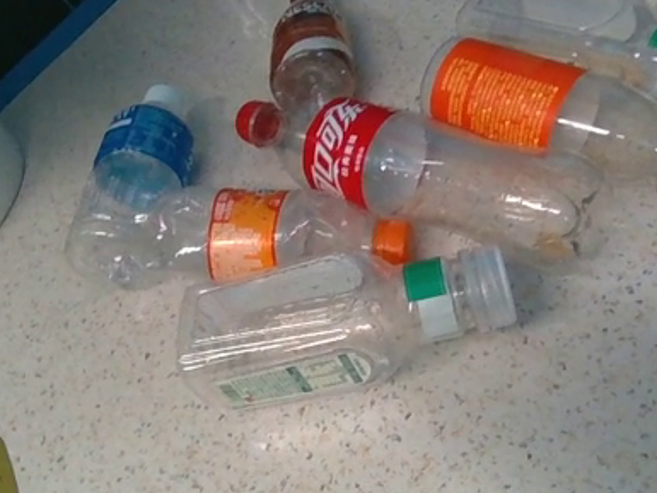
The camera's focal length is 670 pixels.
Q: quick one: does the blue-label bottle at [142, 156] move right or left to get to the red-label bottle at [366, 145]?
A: right
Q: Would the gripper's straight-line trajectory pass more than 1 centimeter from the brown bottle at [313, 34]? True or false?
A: true
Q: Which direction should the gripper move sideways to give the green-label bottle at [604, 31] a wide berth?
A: left
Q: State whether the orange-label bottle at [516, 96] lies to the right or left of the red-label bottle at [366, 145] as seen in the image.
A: right
